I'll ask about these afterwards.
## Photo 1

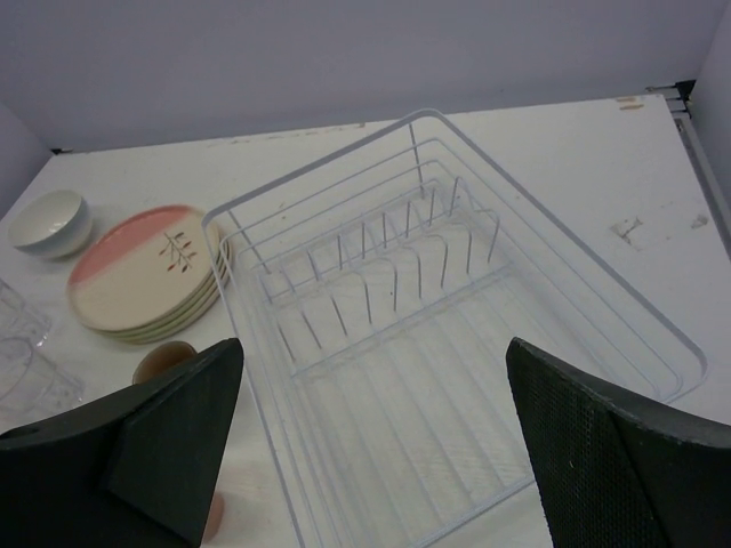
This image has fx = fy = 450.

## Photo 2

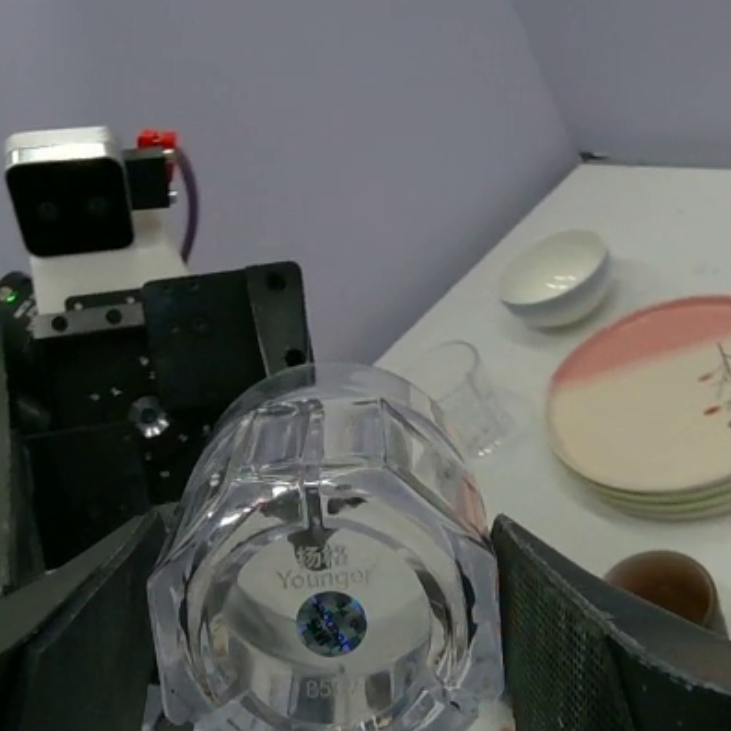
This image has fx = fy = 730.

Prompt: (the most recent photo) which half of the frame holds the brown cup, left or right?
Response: right

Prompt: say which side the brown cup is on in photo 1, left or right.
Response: left

